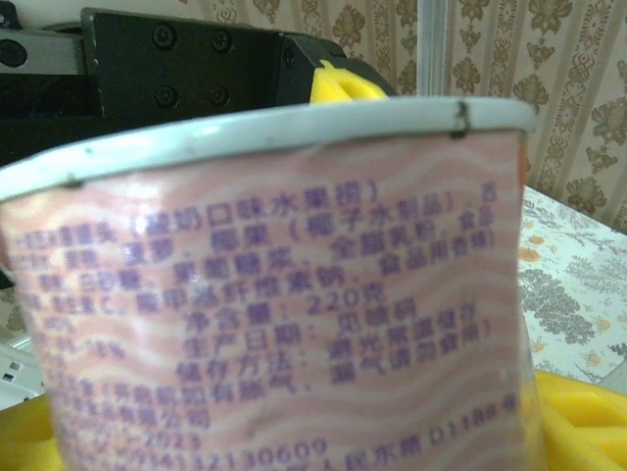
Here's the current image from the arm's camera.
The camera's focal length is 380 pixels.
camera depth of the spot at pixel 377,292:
5 centimetres
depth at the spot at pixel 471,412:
5 centimetres
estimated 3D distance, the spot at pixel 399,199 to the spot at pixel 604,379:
55 centimetres
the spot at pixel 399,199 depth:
5 centimetres
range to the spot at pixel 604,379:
45 centimetres
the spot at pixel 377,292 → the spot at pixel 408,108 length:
2 centimetres
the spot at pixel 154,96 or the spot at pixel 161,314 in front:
The spot at pixel 161,314
